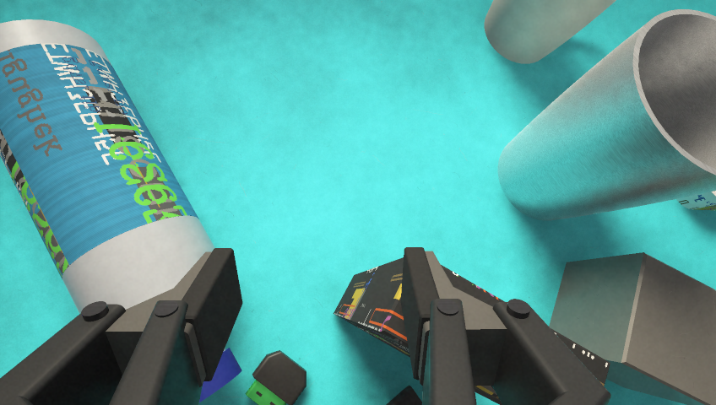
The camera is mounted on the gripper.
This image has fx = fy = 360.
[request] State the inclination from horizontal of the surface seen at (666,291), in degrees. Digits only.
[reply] 0
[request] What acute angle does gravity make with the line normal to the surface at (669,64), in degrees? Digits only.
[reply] 87
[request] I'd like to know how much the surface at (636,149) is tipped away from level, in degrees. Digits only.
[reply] 89
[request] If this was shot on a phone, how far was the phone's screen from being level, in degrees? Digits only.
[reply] 18
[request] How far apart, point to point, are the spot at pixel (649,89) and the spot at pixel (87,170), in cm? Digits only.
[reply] 30.6
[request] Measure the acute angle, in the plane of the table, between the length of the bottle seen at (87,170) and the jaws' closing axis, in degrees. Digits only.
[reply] 58
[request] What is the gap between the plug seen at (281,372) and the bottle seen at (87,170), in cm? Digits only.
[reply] 1.5
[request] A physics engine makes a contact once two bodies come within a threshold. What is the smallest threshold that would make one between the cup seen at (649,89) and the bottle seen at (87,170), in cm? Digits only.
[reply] 19.5
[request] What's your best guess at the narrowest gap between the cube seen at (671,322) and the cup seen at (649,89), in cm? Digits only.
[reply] 2.6
